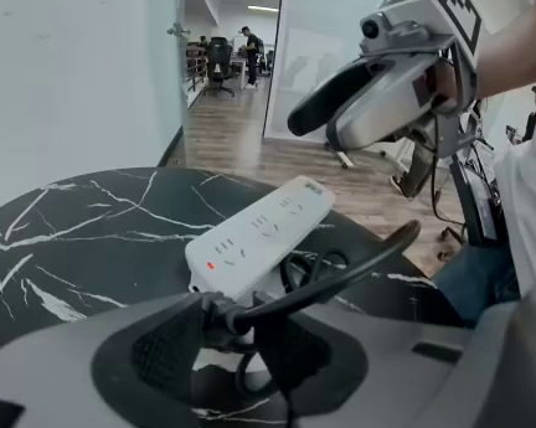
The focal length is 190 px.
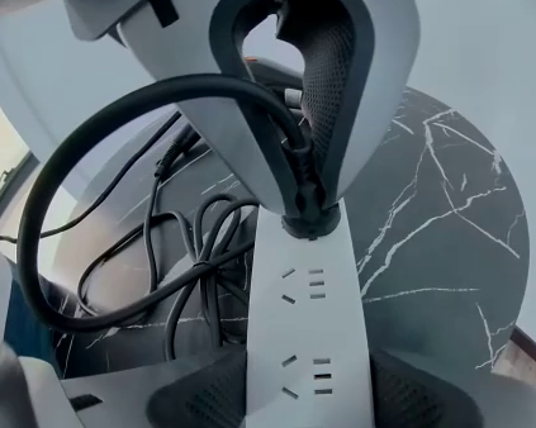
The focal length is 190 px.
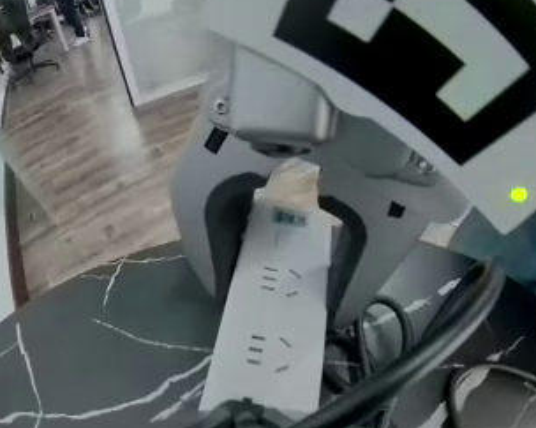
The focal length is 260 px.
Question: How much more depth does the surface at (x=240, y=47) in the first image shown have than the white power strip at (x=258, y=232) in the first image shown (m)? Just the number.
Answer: 2.92

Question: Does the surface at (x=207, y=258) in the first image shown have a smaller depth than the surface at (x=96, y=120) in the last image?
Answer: Yep

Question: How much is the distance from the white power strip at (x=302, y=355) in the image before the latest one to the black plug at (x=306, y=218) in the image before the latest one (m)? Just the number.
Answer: 0.06

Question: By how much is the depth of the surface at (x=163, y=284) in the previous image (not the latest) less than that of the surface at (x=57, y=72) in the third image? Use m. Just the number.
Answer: 2.46

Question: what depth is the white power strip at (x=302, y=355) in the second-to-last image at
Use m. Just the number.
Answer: 0.07

